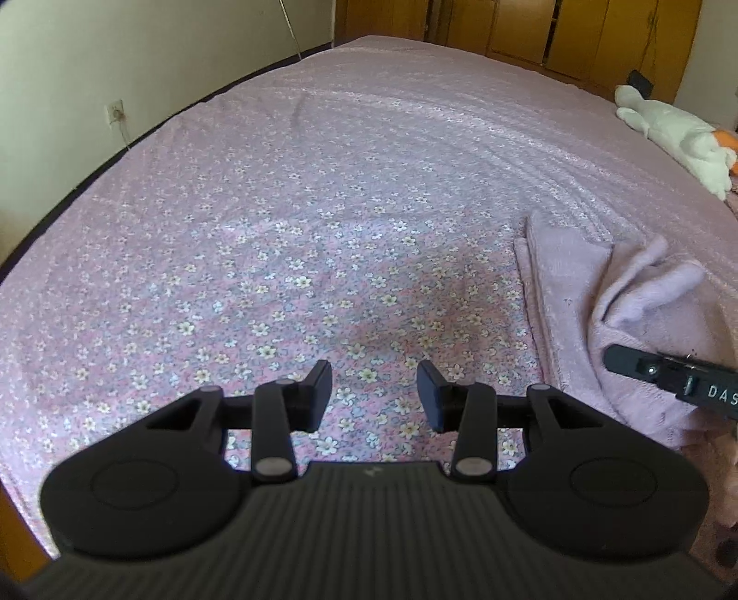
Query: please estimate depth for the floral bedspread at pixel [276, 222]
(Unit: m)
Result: around 0.303 m
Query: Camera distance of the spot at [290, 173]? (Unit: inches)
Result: around 14.1 in
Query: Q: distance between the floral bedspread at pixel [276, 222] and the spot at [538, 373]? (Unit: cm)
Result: around 25.4 cm
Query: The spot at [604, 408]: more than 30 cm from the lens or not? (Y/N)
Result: N
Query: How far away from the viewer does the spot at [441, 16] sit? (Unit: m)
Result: around 2.110 m
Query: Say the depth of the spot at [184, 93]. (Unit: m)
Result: around 1.349 m
